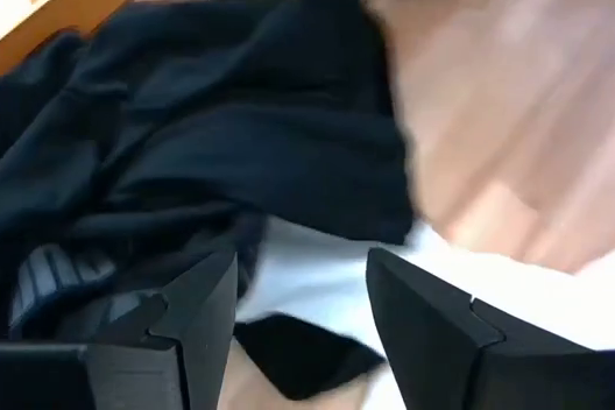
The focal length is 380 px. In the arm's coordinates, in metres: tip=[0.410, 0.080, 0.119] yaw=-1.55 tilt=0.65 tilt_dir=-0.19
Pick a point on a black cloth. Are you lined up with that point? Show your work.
Black cloth: at (184, 131)
Where the gripper would land if it went straight down: (264, 286)
Gap right in the picture ≈ -0.040 m
Gap up in the picture ≈ 0.061 m
Picture right, in the arm's axes = (cos(yaw), sin(yaw)) = (cos(-1.55), sin(-1.55)) = (0.021, -1.000)
Picture up, in the arm's axes = (-sin(yaw), cos(yaw)) = (1.000, 0.021)
Move = gap right · picture right + gap up · picture up = -0.040 · (0.021, -1.000) + 0.061 · (1.000, 0.021) = (0.060, 0.041) m
Target = tip + move = (0.410, 0.080) + (0.060, 0.041) = (0.470, 0.121) m
Length of the move = √(0.060² + 0.041²) = 0.073 m
Lined up (within 0.02 m)? 0.073 ≥ 0.02, so no
